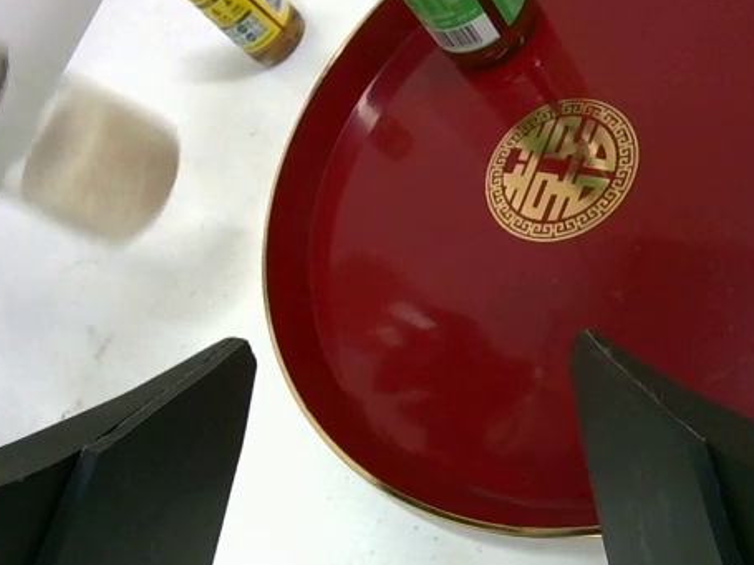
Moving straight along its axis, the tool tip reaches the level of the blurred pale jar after 13.2 cm.
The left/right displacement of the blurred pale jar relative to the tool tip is 13.8 cm to the left.
